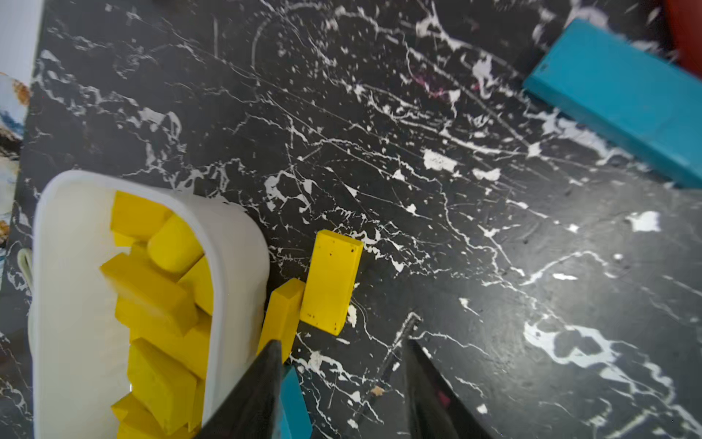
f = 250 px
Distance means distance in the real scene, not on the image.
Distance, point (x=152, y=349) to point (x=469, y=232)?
229 mm
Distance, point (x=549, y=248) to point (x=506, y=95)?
84 mm
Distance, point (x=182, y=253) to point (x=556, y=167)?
224 mm
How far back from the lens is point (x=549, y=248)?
136 mm
